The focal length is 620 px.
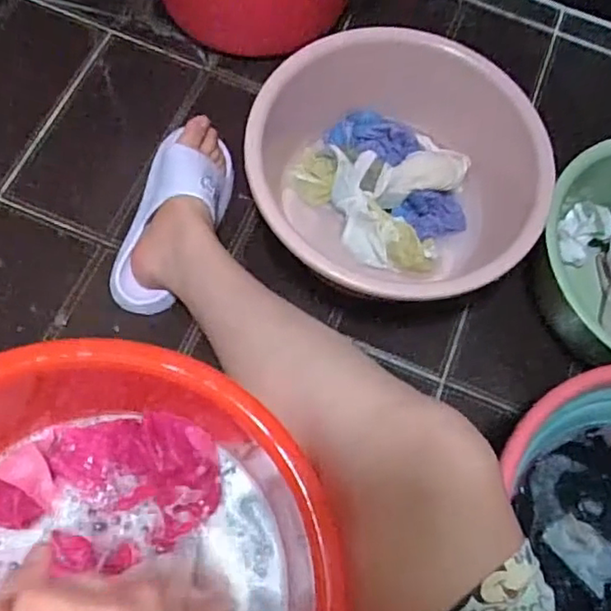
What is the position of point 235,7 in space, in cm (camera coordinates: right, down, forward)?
(-10.3, -43.4, 90.4)

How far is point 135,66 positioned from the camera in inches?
34.93

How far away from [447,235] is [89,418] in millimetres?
494

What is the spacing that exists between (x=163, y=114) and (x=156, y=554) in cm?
60.9

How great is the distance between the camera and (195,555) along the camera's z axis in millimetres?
517

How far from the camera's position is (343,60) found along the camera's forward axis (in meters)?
0.750

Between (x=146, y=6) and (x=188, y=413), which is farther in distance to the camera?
(x=146, y=6)

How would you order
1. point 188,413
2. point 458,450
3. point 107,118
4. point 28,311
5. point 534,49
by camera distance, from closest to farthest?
point 458,450 < point 188,413 < point 28,311 < point 107,118 < point 534,49

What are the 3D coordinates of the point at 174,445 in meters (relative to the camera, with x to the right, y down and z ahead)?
(-0.110, 0.117, 0.518)

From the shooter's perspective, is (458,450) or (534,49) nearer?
(458,450)

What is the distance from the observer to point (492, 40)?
1.032m

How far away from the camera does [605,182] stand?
867mm

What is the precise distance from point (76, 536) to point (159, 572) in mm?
77

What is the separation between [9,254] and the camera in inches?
30.58

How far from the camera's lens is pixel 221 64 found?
3.007 feet

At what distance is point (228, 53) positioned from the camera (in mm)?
925

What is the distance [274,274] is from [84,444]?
0.346m

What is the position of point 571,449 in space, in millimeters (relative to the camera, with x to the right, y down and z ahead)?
(306, 166, 714)

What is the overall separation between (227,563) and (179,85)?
66.4 cm

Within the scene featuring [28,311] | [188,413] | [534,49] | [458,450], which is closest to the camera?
[458,450]

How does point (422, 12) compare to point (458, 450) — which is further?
point (422, 12)

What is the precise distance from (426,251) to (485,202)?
0.340 ft

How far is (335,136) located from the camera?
83.9cm
